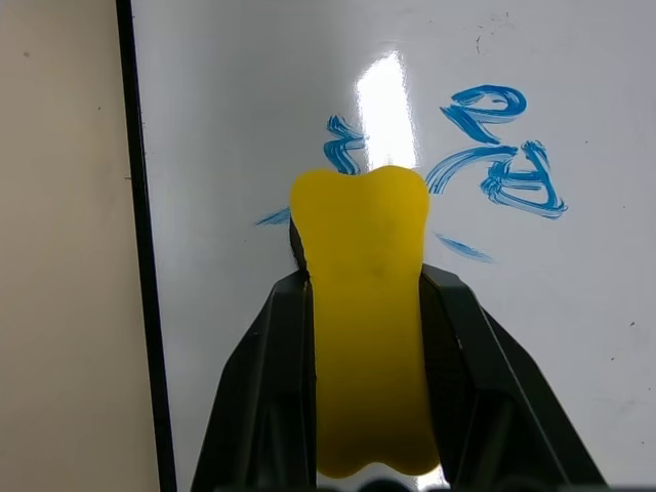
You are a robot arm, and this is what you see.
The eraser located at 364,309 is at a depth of 85 mm.
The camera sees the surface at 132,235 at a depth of 119 mm.
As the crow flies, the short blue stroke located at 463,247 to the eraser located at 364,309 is 44 mm.
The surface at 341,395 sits 81 mm from the camera.
